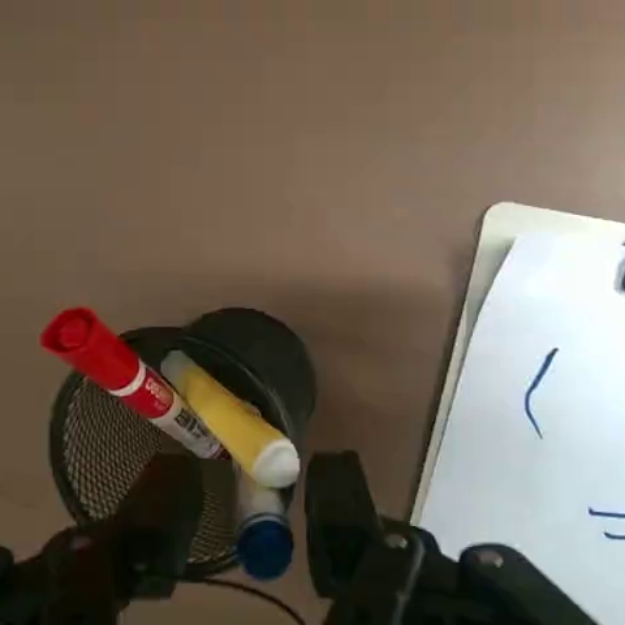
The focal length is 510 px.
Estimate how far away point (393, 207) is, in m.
0.24
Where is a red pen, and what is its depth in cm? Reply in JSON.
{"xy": [117, 370], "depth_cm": 15.5}
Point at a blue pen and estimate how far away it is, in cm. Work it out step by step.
Pixel: (263, 541)
Edges: (263, 488), (266, 580)
Apparent size = sqrt((266 - 263)^2 + (580 - 488)^2) = 92 px
True size ≈ 2.4 cm
Depth = focal length * true size / apparent size = 510 * 2.4 / 92 = 13.3 cm
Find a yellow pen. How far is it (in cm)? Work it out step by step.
Pixel: (227, 423)
Edges: (218, 441), (253, 406)
Apparent size = sqrt((253 - 218)^2 + (441 - 406)^2) = 49 px
True size ≈ 1.6 cm
Depth = focal length * true size / apparent size = 510 * 1.6 / 49 = 16.7 cm
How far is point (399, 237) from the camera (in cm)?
24.5
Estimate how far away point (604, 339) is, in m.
0.23
